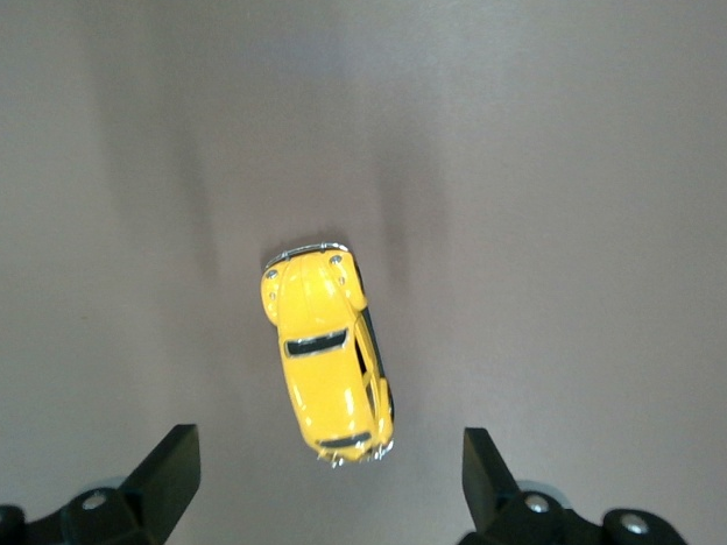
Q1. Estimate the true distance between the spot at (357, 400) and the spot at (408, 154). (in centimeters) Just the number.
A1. 11.4

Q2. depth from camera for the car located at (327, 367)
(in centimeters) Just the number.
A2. 19.5

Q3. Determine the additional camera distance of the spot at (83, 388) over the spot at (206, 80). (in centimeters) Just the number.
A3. 3.2

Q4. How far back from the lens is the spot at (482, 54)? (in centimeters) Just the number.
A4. 19.8

